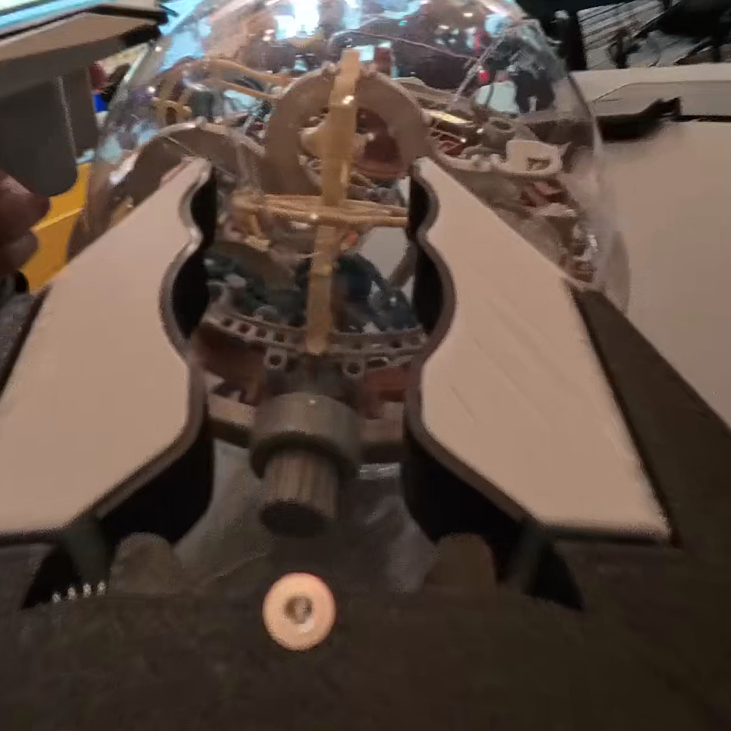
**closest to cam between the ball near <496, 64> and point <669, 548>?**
point <669, 548>

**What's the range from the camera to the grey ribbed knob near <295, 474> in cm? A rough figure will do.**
14

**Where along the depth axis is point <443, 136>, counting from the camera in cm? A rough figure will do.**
16

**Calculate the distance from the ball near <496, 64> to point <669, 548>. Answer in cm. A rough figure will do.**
14

